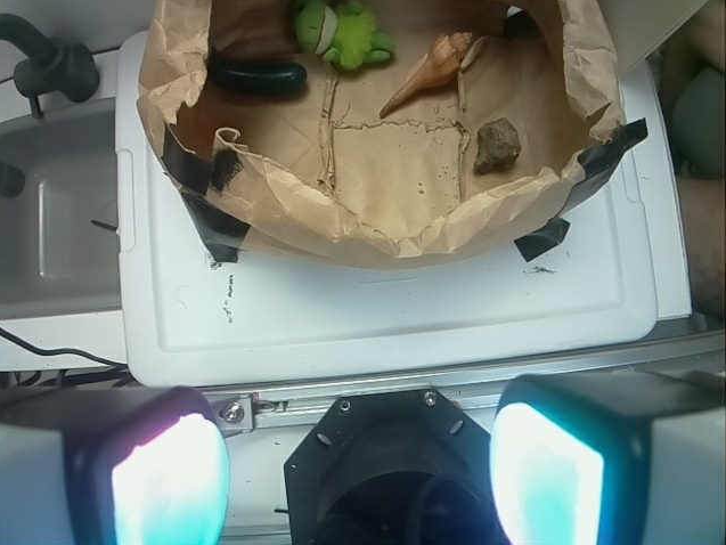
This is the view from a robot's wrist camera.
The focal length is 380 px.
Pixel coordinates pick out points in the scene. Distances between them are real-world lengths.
Operator: how far is it the spot at pixel 272,21 to the spot at pixel 173,303
Robot: 23.0 centimeters
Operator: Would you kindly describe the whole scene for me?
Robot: An open container with a few small objects inside, including a green toy and a dark green elongated item, sits on a white plastic lid, held with black tape. A grey sink with a dark faucet is on the left, and part of a person seems to be visible on the right. Two glowing gripper fingers and a black mount appear along the bottom.
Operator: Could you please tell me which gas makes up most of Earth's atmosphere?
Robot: Nitrogen
Operator: Tell me the distance from the camera to the spot at pixel 407,110.
Robot: 29.9 centimeters
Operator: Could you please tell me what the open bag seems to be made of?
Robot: It seems to be made of crinkled brown paper.
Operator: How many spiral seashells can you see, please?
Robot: There is one spiral seashell.
Operator: How far would I have to move to get from the spot at pixel 390,289 to the rock near 498,146 in a straight line?
Robot: 12.9 centimeters
Operator: Find the distance between the spot at pixel 173,303 and the camera.
Robot: 27.7 centimeters
